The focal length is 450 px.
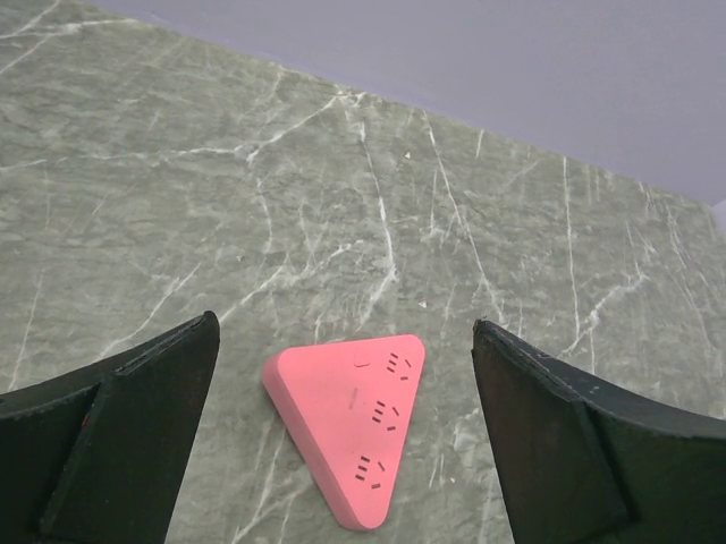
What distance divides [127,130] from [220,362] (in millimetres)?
234

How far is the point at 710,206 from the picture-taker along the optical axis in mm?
778

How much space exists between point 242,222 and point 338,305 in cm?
11.5

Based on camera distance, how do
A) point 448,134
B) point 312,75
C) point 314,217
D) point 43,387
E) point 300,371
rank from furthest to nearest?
point 448,134, point 312,75, point 314,217, point 300,371, point 43,387

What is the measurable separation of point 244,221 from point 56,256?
0.484ft

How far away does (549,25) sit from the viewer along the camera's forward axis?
19.44 inches

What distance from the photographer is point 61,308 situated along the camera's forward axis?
1.027ft

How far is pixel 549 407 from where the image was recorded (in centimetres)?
8.8

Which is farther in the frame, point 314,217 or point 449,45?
point 449,45

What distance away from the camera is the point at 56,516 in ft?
0.24

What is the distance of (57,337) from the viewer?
30.4cm

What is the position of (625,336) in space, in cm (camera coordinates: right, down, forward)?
(31.7, 7.3, 52.8)

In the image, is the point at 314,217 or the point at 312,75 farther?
the point at 312,75

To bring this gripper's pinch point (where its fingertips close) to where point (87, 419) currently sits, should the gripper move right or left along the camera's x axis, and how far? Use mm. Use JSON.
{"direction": "left", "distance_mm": 44}

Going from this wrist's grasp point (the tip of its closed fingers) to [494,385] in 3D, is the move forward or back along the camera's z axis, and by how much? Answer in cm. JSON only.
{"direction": "back", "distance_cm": 2.5}

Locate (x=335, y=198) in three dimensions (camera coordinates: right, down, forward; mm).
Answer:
(-27, -78, 457)

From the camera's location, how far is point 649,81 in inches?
22.04

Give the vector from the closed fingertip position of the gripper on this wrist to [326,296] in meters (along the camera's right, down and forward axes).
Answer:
(-0.026, 0.002, 0.250)

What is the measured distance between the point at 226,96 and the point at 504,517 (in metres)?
0.48

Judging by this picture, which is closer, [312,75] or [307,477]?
[307,477]

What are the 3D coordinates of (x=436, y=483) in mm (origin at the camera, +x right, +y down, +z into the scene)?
(60, 168, 356)

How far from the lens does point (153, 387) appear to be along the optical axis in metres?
0.11

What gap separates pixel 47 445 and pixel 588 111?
0.69 m

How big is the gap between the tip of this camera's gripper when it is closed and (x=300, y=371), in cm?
17.0

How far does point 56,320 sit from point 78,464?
0.928 feet

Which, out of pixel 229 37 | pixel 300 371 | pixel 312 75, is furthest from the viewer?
pixel 312 75

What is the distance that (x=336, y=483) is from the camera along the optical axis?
29.5 centimetres
